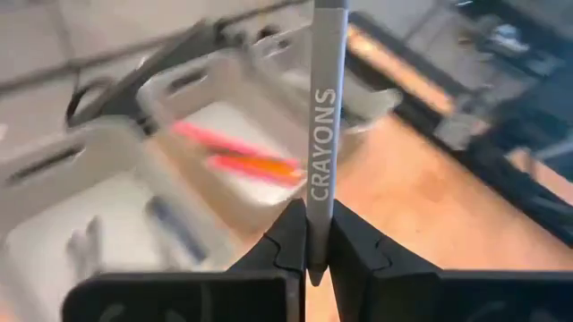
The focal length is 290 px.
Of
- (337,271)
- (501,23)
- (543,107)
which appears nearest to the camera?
(337,271)

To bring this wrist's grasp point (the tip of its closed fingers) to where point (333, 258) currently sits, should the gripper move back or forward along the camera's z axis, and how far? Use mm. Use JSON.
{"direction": "back", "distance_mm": 24}

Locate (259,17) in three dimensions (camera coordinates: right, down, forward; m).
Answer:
(-0.230, -1.137, 2.239)

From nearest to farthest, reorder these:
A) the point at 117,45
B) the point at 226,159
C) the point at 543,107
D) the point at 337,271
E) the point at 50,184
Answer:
the point at 337,271 < the point at 50,184 < the point at 226,159 < the point at 543,107 < the point at 117,45

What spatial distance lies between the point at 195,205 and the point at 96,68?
1611mm

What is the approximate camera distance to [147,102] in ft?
0.97

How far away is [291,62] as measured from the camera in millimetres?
497

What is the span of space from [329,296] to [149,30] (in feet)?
6.44

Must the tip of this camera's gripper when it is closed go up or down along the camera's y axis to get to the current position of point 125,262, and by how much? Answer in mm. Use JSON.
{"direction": "down", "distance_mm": 74}

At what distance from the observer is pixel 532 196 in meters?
0.48

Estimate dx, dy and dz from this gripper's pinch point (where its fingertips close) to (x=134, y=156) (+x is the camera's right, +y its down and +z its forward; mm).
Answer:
(-164, -26, 178)

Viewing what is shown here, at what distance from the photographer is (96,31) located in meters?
1.63

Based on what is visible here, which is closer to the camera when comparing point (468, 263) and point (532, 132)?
point (468, 263)

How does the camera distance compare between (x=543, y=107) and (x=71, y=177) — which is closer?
(x=71, y=177)

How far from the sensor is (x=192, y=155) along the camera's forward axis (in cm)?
28.5

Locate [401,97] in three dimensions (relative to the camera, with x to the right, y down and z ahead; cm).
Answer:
(21.6, -12.8, 55.4)

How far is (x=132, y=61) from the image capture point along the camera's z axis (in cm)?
157.5

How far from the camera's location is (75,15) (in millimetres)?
1654

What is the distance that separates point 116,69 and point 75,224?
152.0 cm

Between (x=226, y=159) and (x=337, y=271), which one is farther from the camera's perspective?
(x=226, y=159)

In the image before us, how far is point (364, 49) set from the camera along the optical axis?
0.63 meters

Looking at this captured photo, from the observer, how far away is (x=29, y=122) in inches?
47.20

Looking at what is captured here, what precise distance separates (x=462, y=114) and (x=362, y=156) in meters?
0.26

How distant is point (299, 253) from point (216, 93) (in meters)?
0.38

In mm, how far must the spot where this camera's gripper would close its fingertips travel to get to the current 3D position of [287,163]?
275

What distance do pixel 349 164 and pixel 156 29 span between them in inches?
72.19

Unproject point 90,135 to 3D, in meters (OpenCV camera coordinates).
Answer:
(-0.180, -0.026, 0.261)
